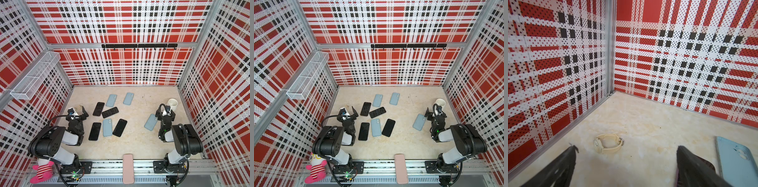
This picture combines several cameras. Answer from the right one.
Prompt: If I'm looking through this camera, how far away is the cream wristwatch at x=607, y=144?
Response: Around 10.6in.

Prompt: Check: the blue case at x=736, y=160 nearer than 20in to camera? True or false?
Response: True.

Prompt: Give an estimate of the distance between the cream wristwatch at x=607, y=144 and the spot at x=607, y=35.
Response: Around 16.1in.

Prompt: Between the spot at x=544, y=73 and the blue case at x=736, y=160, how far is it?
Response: Around 20.9in.

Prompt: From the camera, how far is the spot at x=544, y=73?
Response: Around 10.0in.

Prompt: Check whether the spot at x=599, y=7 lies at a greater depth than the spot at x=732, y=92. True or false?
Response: False.

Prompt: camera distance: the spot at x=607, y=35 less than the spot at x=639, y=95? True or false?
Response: True.

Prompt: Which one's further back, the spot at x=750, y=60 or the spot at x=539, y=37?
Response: The spot at x=750, y=60.

